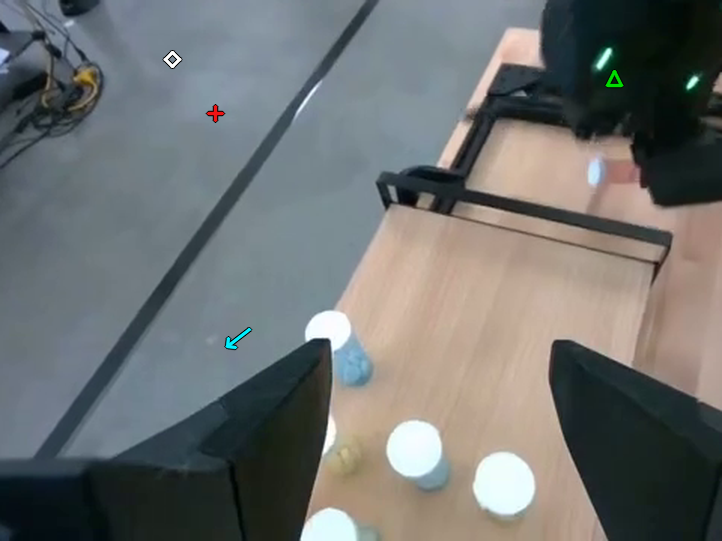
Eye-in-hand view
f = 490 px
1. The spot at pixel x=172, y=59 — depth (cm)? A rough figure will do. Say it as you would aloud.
two hundred forty-nine centimetres
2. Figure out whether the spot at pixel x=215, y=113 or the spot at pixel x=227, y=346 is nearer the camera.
the spot at pixel x=227, y=346
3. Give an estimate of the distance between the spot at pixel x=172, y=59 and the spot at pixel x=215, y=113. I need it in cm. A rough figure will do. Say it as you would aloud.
fifty-seven centimetres
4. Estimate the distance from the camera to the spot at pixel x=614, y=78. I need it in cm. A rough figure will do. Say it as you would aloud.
thirty-two centimetres
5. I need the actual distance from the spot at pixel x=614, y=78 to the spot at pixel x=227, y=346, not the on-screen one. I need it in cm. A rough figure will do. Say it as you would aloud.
one hundred forty centimetres
